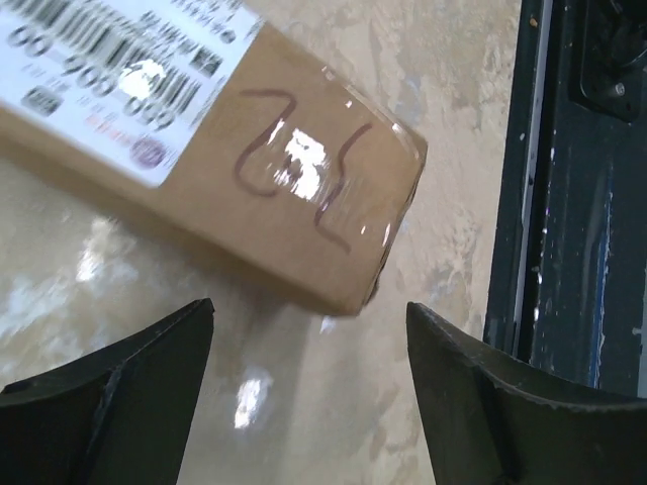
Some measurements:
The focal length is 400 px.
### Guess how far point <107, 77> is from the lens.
10.7 centimetres

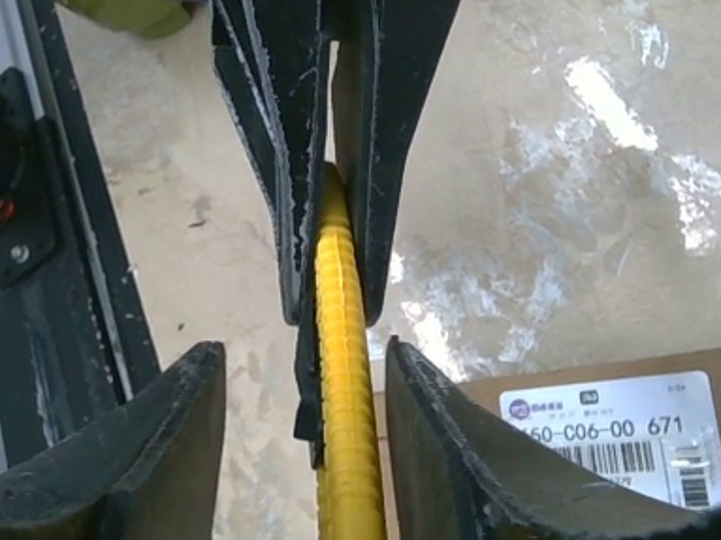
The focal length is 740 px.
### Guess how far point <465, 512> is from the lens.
7.1 centimetres

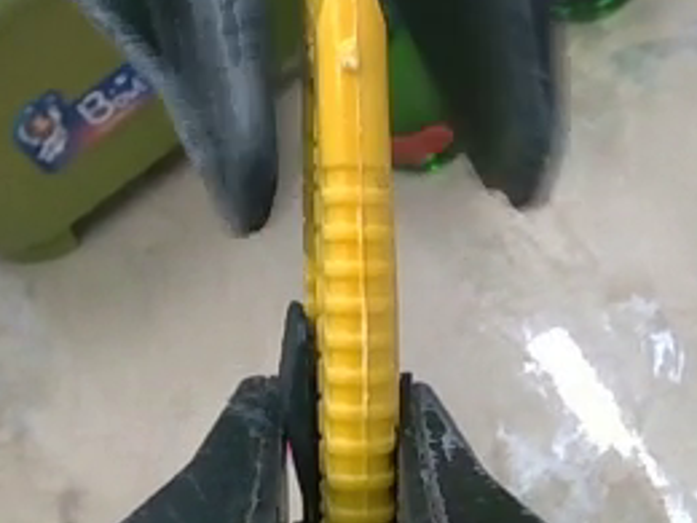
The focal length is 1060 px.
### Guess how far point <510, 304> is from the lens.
48.1 centimetres

